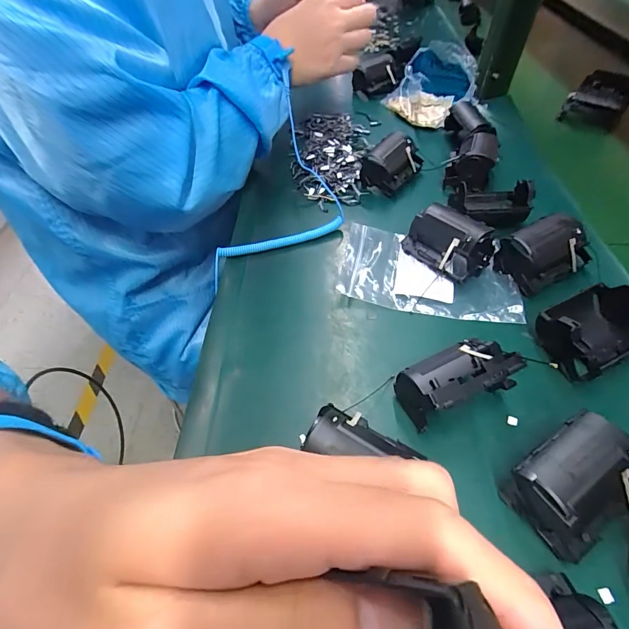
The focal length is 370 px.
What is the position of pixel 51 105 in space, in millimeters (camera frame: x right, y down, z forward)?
(-186, -148, 266)

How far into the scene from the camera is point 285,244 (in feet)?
1.23

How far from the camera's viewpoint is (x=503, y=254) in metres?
0.33

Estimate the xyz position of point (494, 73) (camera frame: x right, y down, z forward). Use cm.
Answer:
(25.5, -34.1, 53.0)

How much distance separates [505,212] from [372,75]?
37.2 cm

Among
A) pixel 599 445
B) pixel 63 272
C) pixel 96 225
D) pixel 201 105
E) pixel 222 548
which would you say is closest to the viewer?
pixel 222 548

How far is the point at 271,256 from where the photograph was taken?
1.209 feet

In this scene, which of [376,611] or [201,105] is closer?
[376,611]

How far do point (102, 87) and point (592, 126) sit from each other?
638 millimetres

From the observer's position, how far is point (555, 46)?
107.2 centimetres

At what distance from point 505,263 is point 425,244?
0.07 metres

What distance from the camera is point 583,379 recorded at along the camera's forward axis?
0.27 meters

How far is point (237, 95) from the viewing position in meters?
0.37

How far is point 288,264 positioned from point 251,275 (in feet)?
0.12

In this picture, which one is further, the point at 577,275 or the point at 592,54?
the point at 592,54

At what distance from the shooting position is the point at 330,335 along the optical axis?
12.06 inches

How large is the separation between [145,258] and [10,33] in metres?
0.22

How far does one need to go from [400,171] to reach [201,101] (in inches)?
8.65

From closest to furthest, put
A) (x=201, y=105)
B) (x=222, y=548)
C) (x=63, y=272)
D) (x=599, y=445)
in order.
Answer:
(x=222, y=548), (x=599, y=445), (x=201, y=105), (x=63, y=272)

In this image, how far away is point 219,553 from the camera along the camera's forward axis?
0.08m

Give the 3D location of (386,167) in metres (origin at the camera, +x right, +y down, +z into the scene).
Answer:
(0.079, -0.161, 0.413)

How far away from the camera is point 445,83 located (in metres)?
0.55

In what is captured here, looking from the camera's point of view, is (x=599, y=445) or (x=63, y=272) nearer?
(x=599, y=445)
